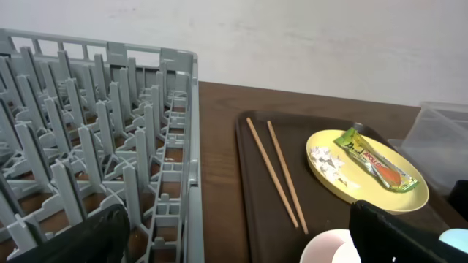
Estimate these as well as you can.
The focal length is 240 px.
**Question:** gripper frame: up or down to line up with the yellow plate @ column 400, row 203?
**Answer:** Down.

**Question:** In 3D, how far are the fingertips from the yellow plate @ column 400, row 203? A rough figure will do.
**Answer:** Approximately 34 centimeters.

